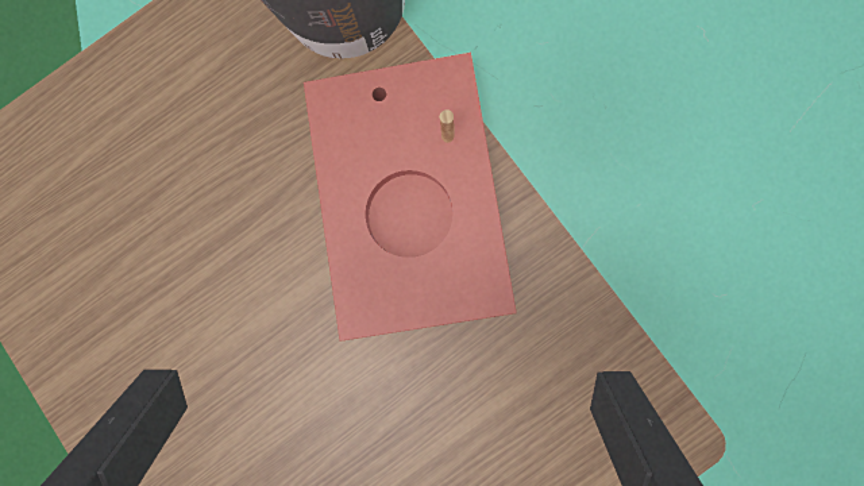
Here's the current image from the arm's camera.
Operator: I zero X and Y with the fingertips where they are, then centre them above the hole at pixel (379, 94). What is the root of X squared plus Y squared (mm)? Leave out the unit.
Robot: 142
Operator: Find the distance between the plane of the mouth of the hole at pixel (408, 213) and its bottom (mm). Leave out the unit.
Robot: 11
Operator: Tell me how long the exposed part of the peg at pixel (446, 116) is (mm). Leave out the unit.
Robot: 33
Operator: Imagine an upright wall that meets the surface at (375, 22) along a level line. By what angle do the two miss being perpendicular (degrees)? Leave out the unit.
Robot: 83
